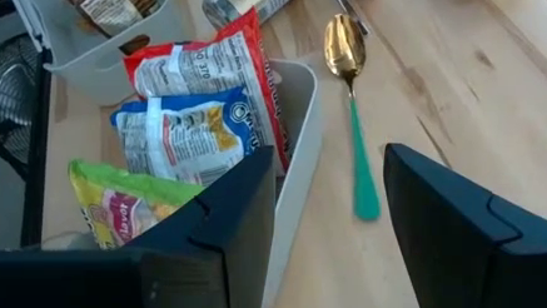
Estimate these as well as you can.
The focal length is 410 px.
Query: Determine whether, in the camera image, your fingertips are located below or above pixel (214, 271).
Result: Above
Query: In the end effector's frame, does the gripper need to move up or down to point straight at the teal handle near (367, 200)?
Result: down
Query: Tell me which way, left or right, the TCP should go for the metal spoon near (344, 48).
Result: right
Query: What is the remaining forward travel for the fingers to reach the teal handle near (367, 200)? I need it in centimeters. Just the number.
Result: 18.5
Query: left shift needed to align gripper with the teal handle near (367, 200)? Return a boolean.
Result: False
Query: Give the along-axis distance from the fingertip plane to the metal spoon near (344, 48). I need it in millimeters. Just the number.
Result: 289
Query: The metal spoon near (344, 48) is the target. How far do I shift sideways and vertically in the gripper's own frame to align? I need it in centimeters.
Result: right: 3.2, down: 3.8
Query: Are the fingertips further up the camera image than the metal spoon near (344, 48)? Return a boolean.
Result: False
